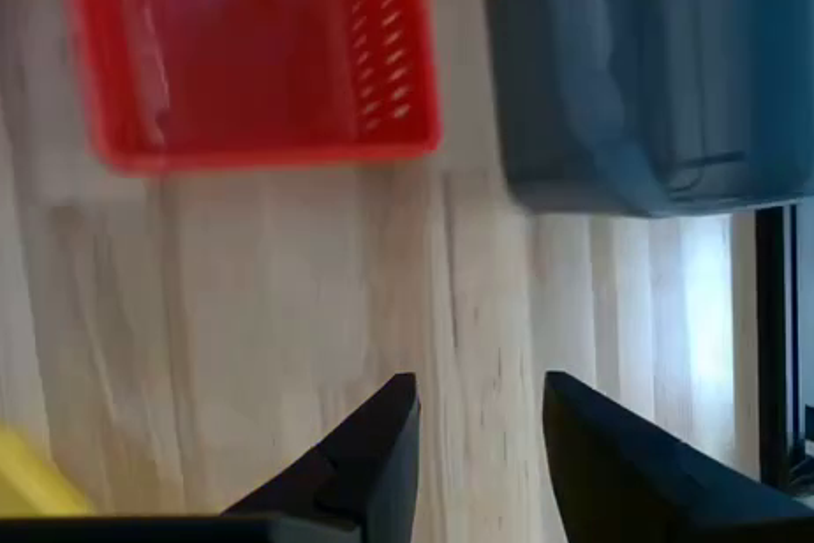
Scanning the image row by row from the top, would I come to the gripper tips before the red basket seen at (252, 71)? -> No.
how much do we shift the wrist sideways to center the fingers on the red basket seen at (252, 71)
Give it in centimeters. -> 9 cm left.
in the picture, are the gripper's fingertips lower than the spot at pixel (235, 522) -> No.
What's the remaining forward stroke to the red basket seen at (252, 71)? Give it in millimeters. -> 164 mm in the pointing direction.
